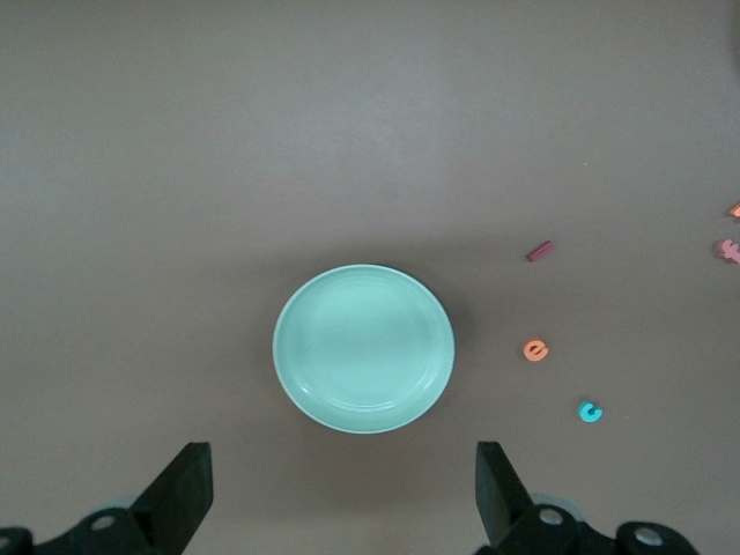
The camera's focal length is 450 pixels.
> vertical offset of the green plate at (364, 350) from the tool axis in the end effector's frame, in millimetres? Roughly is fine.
46 down
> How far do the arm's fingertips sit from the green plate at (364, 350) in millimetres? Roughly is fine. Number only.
349
